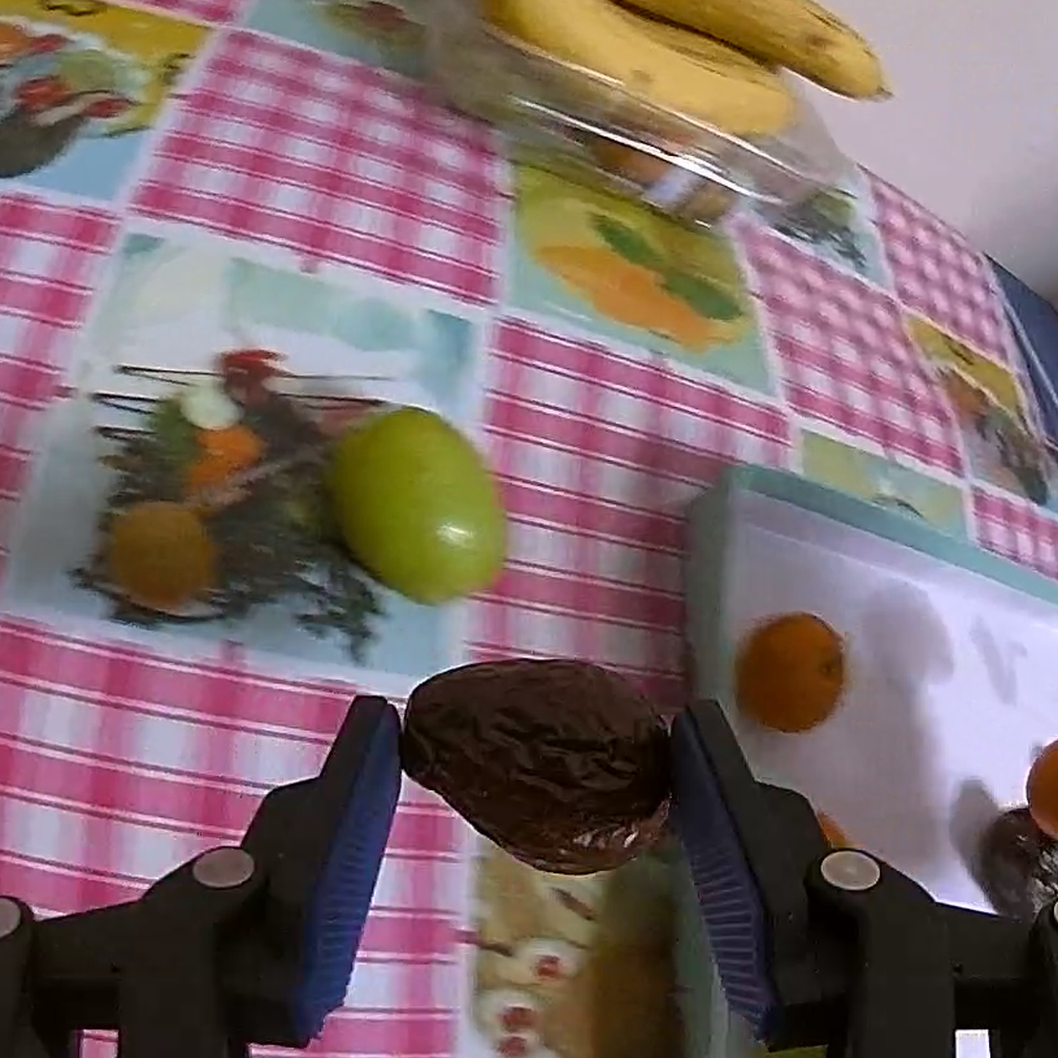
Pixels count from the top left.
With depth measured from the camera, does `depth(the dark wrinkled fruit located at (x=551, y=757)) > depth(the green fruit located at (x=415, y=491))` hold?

no

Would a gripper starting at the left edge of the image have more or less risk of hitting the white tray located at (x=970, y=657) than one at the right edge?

less

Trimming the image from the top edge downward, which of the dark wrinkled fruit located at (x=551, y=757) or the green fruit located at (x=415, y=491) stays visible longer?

the dark wrinkled fruit

